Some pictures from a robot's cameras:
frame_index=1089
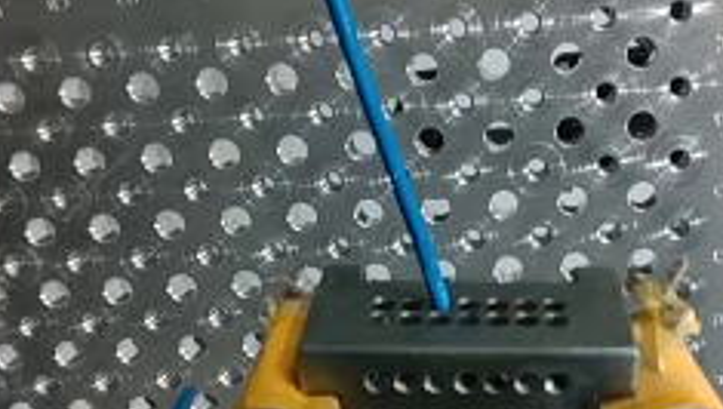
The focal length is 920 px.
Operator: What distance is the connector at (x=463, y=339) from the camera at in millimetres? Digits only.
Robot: 117
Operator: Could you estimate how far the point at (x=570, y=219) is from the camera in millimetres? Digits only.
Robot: 274
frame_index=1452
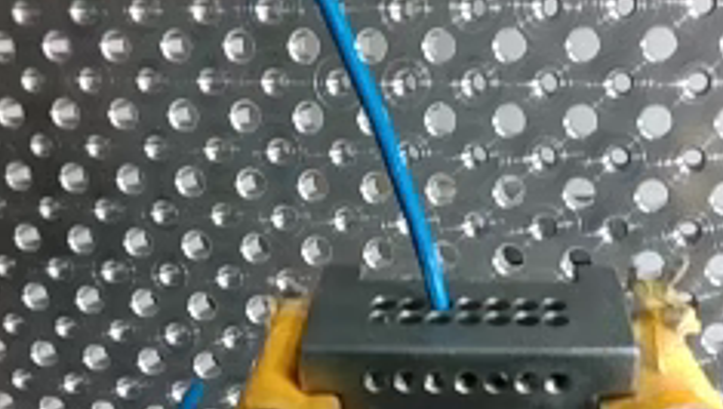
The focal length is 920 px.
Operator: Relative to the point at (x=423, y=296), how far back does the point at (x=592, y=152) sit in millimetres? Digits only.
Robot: 126
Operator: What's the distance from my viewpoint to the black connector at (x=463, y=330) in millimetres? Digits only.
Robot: 120
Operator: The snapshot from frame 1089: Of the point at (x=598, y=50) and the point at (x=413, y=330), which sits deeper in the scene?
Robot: point at (x=598, y=50)
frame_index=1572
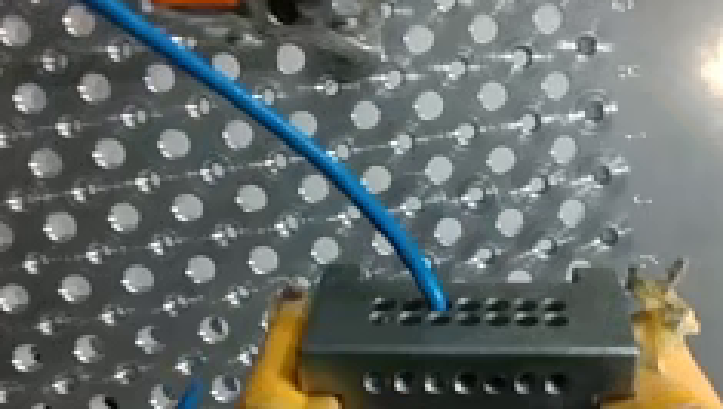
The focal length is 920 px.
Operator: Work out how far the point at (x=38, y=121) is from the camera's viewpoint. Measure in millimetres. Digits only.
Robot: 308
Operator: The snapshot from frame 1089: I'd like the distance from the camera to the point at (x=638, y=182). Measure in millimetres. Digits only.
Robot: 275
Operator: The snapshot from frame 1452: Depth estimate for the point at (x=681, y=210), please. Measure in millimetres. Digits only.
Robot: 249
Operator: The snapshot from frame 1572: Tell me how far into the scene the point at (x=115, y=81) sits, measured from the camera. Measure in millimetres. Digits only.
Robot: 304
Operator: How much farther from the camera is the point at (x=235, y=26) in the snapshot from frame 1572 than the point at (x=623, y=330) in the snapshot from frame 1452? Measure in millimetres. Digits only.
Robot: 182
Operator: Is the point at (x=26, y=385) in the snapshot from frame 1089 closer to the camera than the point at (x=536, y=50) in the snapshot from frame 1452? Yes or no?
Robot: no
